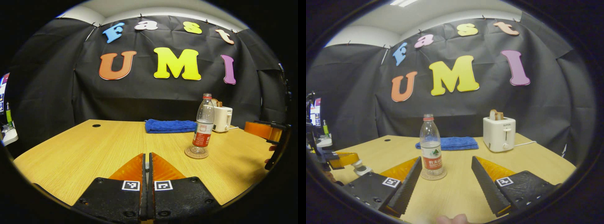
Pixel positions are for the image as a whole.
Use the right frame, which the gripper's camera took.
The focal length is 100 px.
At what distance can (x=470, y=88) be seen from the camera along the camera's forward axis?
2.073 feet

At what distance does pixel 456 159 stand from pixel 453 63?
70.2cm

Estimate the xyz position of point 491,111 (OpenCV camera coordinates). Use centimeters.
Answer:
(20.0, -0.6, 51.1)

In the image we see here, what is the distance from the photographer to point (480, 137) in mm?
638

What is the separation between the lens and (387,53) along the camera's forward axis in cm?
103.6

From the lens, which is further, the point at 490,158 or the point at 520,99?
the point at 520,99

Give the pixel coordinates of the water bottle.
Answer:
(431,146)

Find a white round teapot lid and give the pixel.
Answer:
[358,163]

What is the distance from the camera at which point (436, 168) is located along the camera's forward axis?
26.4 centimetres

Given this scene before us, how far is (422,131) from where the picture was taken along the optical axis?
268 mm

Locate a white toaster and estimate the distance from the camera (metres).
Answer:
[499,133], 0.381 metres

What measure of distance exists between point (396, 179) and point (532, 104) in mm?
708

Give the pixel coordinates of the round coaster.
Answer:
[433,178]

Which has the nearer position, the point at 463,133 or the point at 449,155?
the point at 449,155

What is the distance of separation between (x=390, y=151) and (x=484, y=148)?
517 mm

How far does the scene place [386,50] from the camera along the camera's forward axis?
1.050 m

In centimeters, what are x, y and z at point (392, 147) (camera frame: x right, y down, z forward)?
(-39.1, 25.2, 50.3)

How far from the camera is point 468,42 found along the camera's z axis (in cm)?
64.3

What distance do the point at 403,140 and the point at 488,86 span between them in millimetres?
742

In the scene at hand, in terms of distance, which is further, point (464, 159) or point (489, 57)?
point (489, 57)

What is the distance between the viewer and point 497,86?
22.54 inches

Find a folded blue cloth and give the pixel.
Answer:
(454, 142)
